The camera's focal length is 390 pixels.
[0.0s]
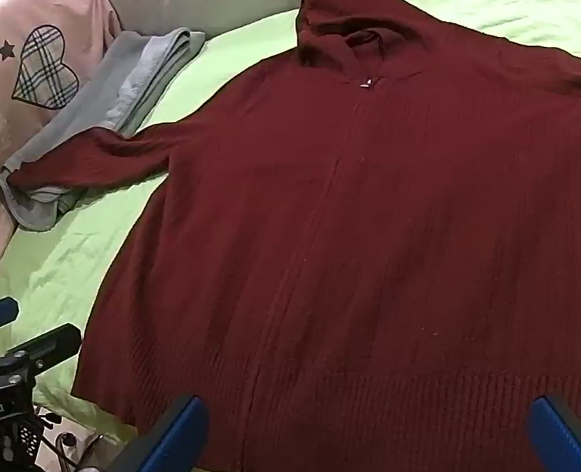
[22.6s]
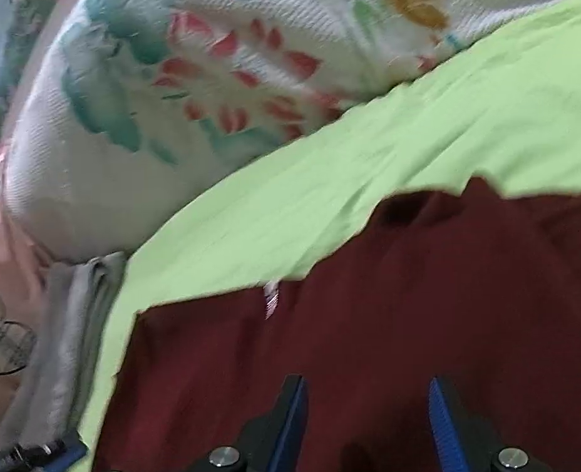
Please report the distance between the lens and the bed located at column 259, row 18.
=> 15.0 in
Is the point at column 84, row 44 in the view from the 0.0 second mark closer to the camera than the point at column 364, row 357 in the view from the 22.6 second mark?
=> no
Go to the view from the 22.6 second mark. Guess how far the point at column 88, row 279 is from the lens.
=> 24.4 in
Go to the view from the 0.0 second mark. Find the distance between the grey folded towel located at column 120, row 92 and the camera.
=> 26.8 in
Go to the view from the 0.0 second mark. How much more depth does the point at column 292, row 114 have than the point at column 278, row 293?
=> 6.6 in
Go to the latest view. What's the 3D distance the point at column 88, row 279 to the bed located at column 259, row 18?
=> 19.8 in
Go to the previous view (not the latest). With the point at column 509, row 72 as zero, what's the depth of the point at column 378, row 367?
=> -5.3 in
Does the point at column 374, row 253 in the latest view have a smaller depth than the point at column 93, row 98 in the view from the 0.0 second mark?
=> yes
